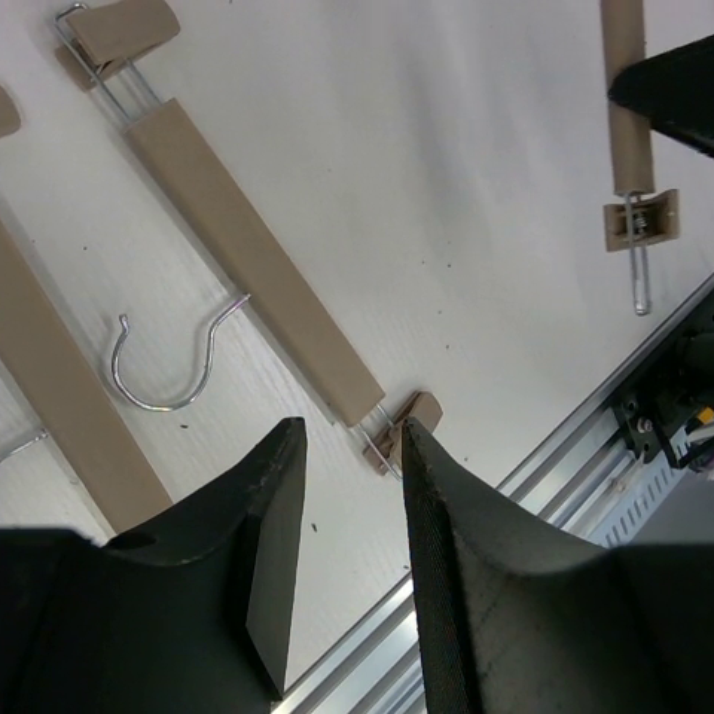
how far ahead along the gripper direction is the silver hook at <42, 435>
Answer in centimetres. 5 centimetres
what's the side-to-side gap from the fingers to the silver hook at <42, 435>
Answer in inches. left 5 inches
